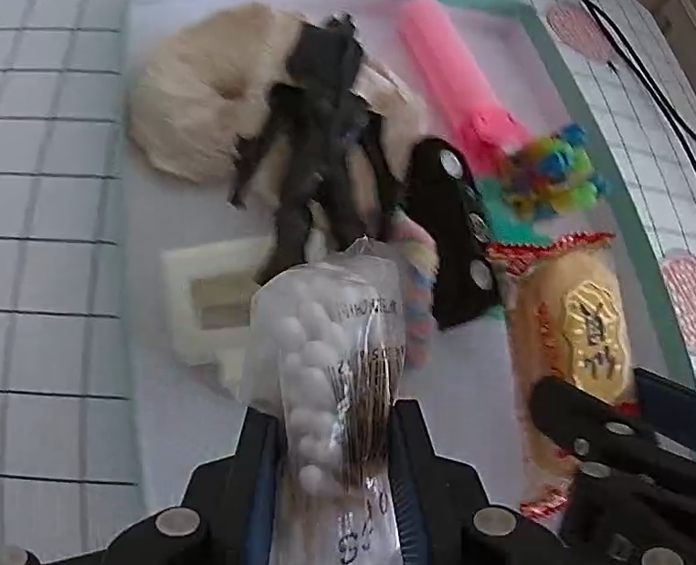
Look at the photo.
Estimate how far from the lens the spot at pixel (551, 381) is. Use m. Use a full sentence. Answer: Looking through the camera, the spot at pixel (551, 381) is about 0.171 meters away.
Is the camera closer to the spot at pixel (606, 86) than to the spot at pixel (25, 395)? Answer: no
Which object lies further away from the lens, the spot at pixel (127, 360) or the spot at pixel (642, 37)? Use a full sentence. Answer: Of the spot at pixel (127, 360) and the spot at pixel (642, 37), the one sitting further away is the spot at pixel (642, 37).
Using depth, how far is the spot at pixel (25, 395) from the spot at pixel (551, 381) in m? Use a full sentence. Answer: A string stretched from the spot at pixel (25, 395) to the spot at pixel (551, 381) would measure 0.174 meters.
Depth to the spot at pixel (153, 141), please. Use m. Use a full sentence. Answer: The range from the camera to the spot at pixel (153, 141) is 0.198 meters.
